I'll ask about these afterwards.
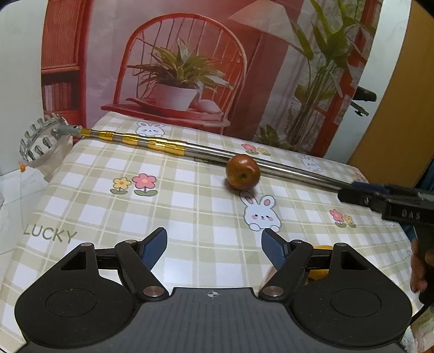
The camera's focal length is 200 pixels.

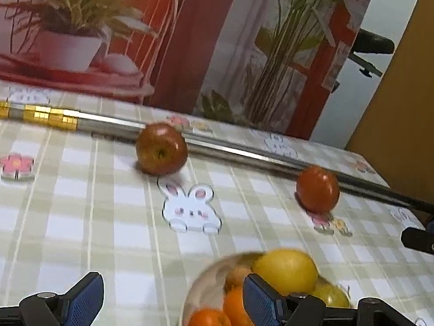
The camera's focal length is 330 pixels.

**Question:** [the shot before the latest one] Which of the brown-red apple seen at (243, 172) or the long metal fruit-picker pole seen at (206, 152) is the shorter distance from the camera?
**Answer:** The brown-red apple.

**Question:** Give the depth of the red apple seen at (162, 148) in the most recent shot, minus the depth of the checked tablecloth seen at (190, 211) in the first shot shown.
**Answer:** 3.3 inches.

